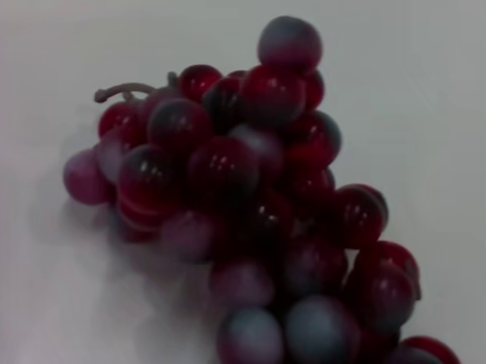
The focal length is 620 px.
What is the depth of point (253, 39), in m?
0.291
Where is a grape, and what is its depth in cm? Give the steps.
Pixel: (291, 43)
Opposite edges: (261, 37), (321, 50)
Apparent size = sqrt((321 - 261)^2 + (50 - 37)^2) = 61 px
True size: about 1.8 cm
Depth = focal length * true size / apparent size = 620 * 1.8 / 61 = 18.3 cm
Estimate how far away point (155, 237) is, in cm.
21.8
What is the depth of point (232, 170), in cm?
16.1
